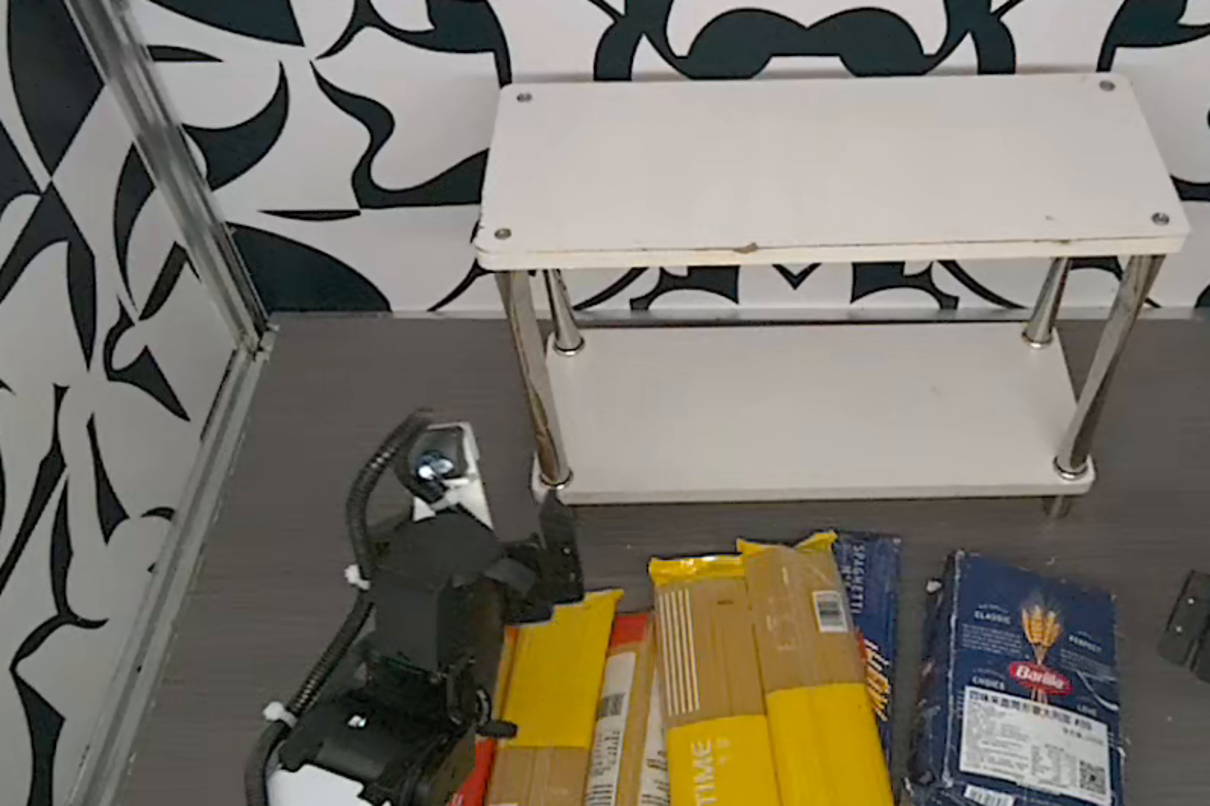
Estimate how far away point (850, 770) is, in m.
0.858
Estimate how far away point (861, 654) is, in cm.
94.1
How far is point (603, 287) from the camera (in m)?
1.247
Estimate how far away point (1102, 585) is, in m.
0.938
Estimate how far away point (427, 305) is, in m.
1.272
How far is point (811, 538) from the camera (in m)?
1.008
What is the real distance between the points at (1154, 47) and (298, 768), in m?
0.903
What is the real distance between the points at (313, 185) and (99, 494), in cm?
35.6
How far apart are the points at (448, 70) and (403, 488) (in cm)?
53.7
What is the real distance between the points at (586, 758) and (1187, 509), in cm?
59.8
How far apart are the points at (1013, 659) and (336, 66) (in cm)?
78.7
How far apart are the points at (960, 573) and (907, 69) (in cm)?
45.5
